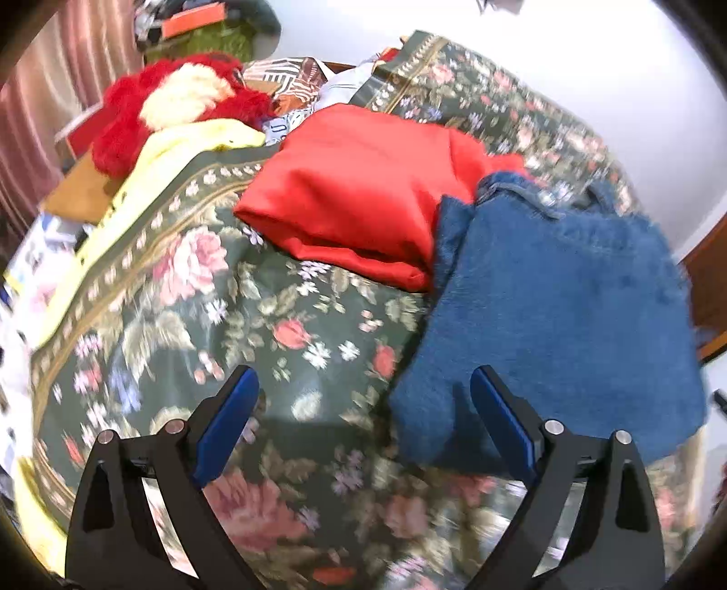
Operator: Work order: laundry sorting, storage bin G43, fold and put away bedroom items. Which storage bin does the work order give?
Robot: Bin G43
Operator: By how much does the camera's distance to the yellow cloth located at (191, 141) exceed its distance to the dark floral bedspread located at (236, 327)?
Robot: 8.2 centimetres
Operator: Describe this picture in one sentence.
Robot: A gripper with two dark fingers hovers over a bed with a dark floral cover, where a folded red cloth and a blue denim item are lying.
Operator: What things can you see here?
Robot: A floral bedspread, a folded red cloth, a blue denim item, a fluffy red and cream toy, a yellow cloth and a curtain.
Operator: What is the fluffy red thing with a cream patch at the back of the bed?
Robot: It looks like a plush toy.
